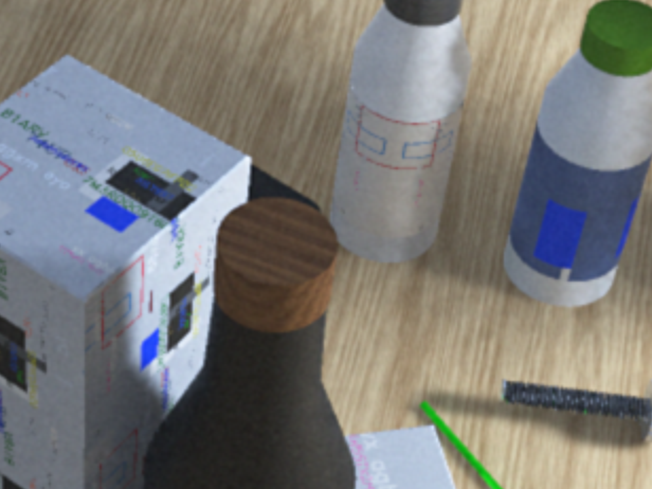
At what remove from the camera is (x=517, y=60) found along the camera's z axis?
87.2cm

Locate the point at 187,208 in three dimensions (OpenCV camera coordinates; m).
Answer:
(-0.037, -0.010, 0.487)

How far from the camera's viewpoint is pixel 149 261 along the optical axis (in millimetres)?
481

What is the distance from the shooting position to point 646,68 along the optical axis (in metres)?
0.687

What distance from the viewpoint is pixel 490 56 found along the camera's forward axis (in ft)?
2.863

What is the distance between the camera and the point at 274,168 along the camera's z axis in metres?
0.805

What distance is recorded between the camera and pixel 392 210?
75.0cm

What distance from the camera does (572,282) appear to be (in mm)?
754

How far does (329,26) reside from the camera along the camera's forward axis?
87.7cm

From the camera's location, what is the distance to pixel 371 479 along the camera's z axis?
0.646 m
